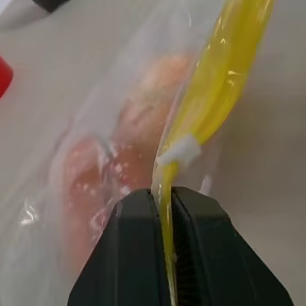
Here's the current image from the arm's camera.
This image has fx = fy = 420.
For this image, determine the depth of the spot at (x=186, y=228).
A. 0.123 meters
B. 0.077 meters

B

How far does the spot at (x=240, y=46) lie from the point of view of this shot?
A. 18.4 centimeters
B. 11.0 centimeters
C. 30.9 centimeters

B

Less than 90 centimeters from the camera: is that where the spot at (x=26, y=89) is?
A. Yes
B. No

A

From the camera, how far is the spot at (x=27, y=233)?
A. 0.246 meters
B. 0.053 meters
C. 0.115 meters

A

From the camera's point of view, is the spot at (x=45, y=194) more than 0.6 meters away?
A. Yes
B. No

B

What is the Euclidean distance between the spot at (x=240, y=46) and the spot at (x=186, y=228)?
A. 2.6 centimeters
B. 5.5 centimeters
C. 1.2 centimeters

B

